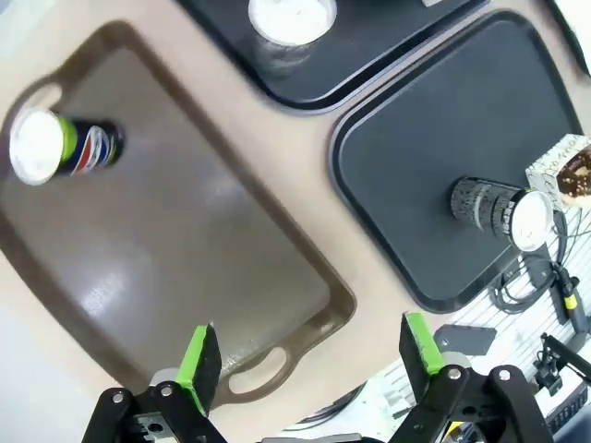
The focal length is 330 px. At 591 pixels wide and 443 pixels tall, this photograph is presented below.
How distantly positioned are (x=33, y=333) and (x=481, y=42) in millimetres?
667

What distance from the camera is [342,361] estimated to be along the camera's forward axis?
383 millimetres

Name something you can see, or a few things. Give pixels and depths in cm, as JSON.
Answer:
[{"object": "blue pepsi can", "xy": [55, 149], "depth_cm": 17.7}]

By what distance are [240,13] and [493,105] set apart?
291 mm

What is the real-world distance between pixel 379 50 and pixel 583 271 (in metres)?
0.742

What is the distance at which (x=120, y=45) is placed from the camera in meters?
0.264

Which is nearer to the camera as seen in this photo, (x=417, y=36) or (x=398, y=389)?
(x=417, y=36)

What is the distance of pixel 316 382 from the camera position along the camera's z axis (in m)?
0.388

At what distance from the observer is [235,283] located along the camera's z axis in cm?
33.7

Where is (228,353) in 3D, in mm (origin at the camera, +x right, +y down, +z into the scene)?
(-76, 144, 358)

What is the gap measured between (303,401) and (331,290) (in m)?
0.169

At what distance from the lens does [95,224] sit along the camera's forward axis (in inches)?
12.06

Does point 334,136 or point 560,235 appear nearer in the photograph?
point 334,136

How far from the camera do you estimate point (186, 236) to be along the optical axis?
1.049 feet

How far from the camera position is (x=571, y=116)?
329 millimetres

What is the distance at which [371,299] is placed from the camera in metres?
0.364

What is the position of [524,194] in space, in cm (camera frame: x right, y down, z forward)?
(18.9, -2.6, 23.1)

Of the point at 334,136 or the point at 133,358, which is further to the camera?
the point at 133,358
